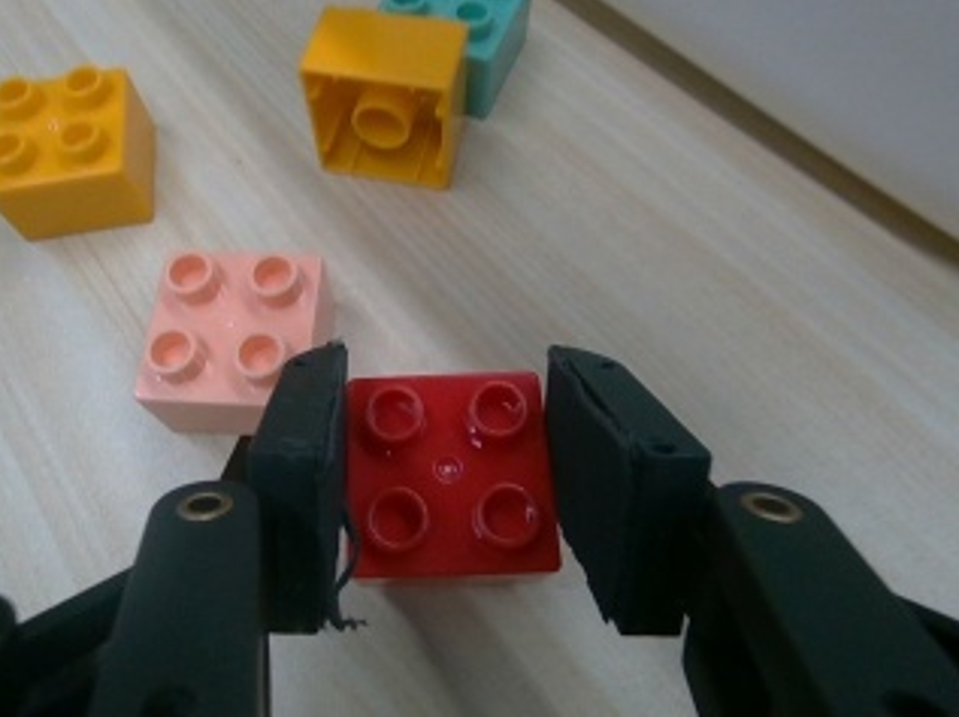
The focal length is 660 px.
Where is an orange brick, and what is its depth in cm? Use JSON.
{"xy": [68, 152], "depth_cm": 13.8}
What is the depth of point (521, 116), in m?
0.16
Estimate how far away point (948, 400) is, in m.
0.13
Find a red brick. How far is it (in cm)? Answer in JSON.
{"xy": [446, 479], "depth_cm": 9.6}
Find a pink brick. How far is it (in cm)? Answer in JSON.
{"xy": [228, 337], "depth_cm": 12.1}
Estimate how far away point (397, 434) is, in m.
0.10
